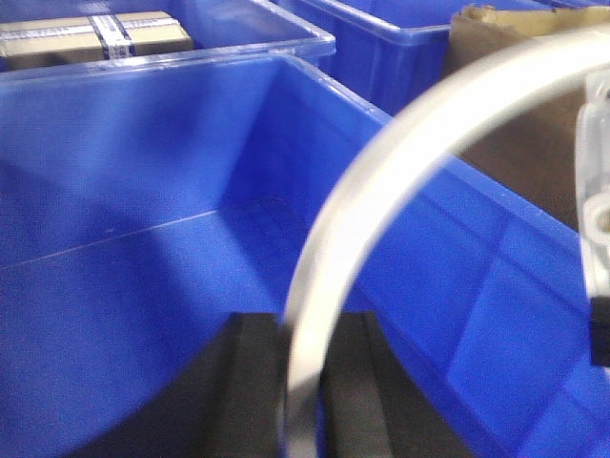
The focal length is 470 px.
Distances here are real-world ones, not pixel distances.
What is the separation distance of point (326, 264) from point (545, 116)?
1.470 ft

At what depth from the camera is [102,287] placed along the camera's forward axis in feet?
1.312

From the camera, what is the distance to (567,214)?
0.451m

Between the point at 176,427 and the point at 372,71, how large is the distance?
0.581m

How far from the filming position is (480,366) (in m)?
0.315

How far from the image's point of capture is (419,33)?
0.554 meters

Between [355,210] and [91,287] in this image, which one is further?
[91,287]

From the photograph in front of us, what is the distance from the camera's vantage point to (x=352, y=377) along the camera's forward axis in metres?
0.088

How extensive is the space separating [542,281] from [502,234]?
0.108 feet

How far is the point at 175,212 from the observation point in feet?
1.527

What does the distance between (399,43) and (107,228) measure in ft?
1.251

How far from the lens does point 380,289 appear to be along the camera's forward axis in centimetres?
39.2

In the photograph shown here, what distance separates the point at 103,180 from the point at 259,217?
0.502 ft

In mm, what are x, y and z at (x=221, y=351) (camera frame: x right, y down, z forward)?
(-14, 28, 95)

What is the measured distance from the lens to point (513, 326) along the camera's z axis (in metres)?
0.284

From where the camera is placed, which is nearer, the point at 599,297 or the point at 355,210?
the point at 355,210

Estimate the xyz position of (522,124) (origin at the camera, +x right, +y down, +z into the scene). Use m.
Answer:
(0.235, -0.088, 0.487)

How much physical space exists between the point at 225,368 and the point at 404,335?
31.0 centimetres

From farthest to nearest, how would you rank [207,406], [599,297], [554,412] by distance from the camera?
[554,412] → [599,297] → [207,406]

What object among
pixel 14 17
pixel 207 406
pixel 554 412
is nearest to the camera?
pixel 207 406

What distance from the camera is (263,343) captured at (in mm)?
98

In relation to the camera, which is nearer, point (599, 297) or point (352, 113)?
point (599, 297)

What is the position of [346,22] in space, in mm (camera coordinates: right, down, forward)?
(69, -244, 616)
